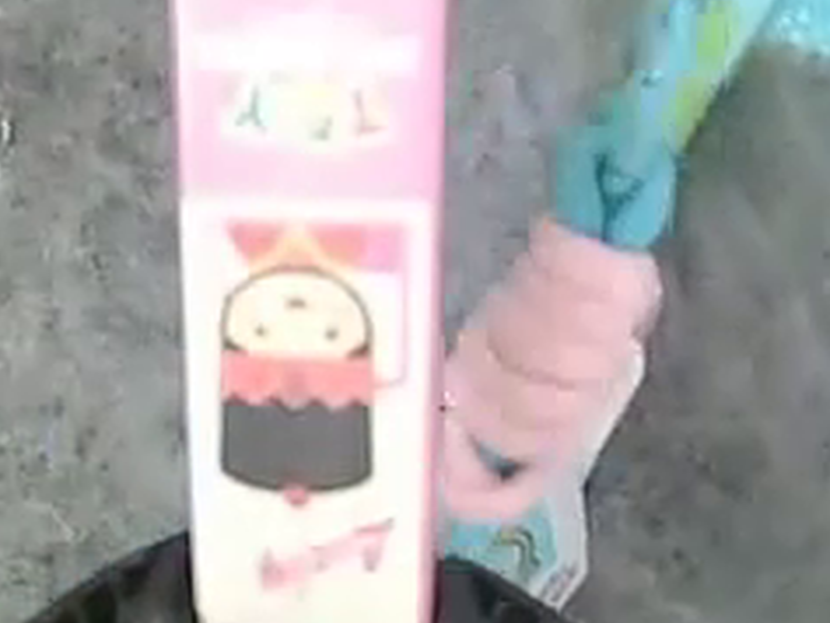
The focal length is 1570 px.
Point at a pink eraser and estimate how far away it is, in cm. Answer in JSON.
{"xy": [306, 1], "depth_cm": 9.4}
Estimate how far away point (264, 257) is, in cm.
10.3
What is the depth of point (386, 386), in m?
0.107
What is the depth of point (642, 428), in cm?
20.9
